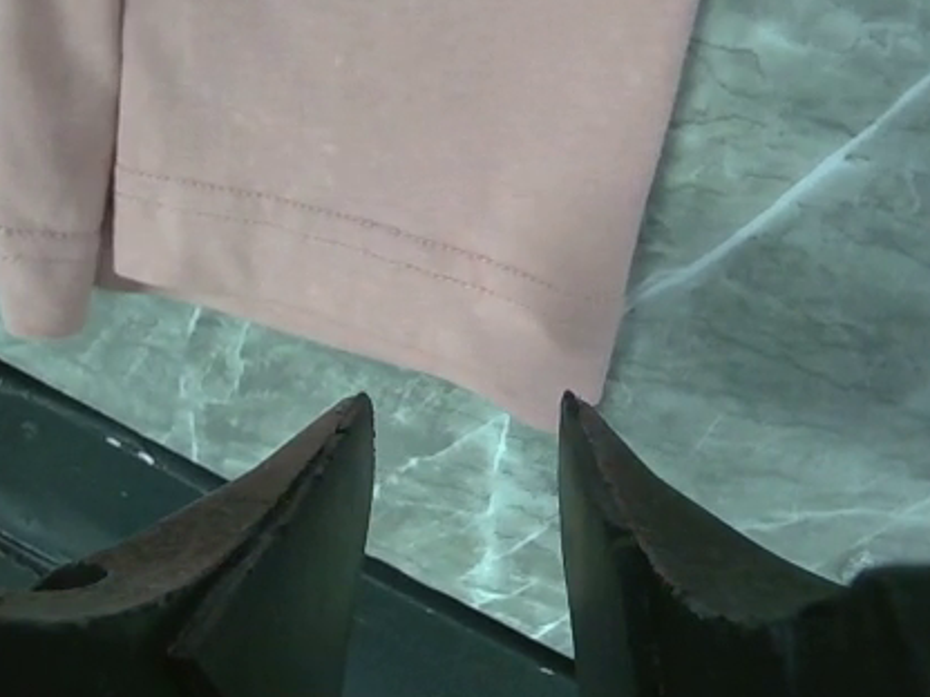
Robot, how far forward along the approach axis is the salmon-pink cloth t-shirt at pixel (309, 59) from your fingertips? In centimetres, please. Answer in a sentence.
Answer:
The gripper's remaining advance to be level with the salmon-pink cloth t-shirt at pixel (309, 59) is 8 centimetres.
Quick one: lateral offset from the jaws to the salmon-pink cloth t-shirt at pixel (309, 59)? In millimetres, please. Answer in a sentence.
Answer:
Compared with the fingertips, the salmon-pink cloth t-shirt at pixel (309, 59) sits off to the side by 34 millimetres left.
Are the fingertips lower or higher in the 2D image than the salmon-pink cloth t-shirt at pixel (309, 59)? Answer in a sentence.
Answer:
The fingertips are lower in the 2D image.
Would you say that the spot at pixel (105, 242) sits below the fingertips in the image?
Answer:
No.
